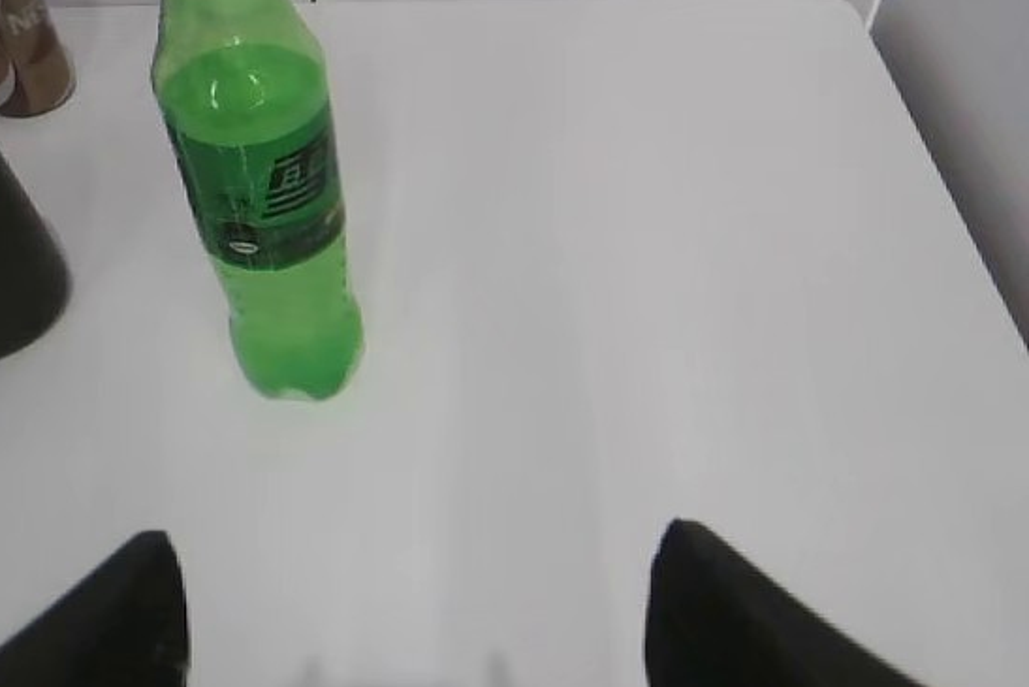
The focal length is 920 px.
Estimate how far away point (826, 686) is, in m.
0.081
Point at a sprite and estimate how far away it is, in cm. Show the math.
Pixel: (260, 200)
Edge pixels: (190, 203), (339, 181)
Size in pixels = sqrt((339 - 190)^2 + (203 - 181)^2) = 151 px
Actual size ≈ 5.5 cm
Distance = focal length * actual size / size in pixels = 920 * 5.5 / 151 = 33.5 cm
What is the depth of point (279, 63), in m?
0.310
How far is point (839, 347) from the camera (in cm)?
42.6
